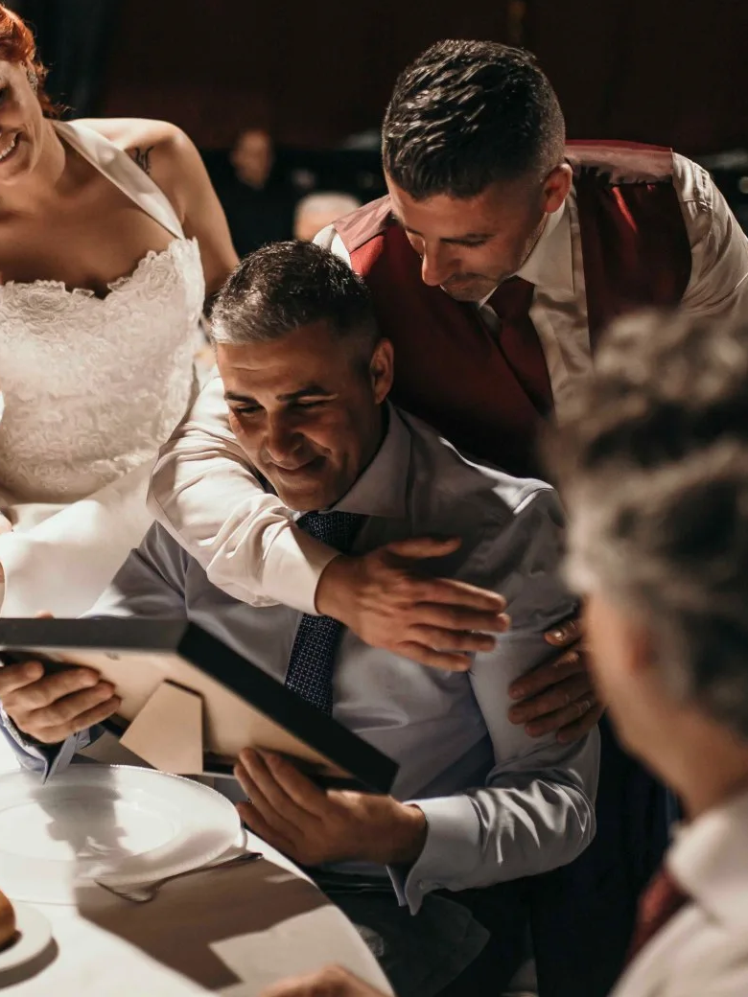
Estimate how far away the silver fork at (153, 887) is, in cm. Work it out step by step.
Opposite edges: (108, 892), (263, 855)
Actual size ≈ 15.8 cm
Apparent size = √((263 - 108)² + (892 - 855)²) = 159 px
Focal length ≈ 1430 px
Depth = focal length × actual size / apparent size = 1430 × 15.8 / 159 = 142.1 cm
